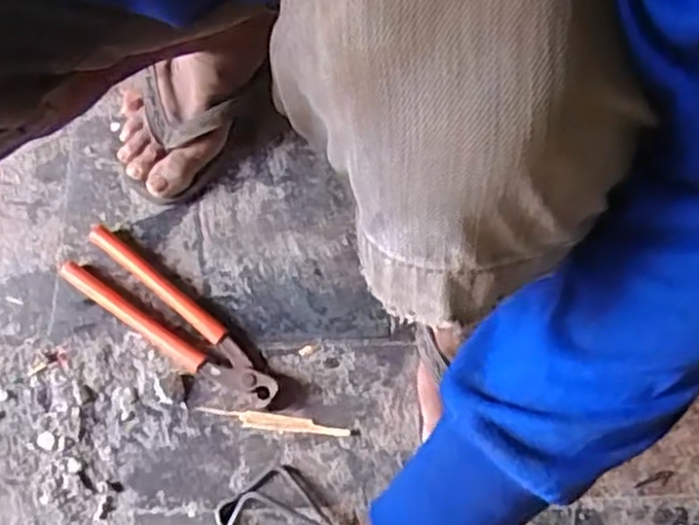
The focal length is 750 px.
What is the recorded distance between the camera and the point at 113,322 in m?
0.665

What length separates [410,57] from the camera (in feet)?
0.649

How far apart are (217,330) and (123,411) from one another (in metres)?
0.103

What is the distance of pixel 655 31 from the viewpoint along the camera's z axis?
7.99 inches

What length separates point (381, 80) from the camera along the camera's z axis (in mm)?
203

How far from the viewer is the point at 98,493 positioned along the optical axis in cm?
61.5

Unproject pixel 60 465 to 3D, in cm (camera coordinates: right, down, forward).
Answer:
(-24.0, 16.8, 62.2)

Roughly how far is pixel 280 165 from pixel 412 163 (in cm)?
50.5

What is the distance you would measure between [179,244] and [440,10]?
0.533m

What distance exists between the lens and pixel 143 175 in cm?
69.3

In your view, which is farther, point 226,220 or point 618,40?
point 226,220

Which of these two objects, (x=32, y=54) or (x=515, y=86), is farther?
(x=32, y=54)

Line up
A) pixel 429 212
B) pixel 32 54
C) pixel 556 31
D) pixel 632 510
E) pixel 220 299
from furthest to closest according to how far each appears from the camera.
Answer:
1. pixel 220 299
2. pixel 632 510
3. pixel 32 54
4. pixel 429 212
5. pixel 556 31

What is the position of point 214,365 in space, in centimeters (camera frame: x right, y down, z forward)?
(-11.5, 8.8, 63.7)

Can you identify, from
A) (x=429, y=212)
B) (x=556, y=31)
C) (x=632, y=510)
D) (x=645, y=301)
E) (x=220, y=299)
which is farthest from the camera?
(x=220, y=299)

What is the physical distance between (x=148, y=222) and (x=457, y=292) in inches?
19.98

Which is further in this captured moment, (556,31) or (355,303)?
(355,303)

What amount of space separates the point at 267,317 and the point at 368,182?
1.466 ft

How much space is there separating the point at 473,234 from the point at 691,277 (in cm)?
9.0

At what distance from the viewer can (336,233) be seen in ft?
2.249

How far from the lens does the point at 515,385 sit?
30.0 centimetres

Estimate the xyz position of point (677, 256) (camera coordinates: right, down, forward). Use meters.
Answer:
(0.114, -0.002, 0.260)

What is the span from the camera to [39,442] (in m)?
0.630
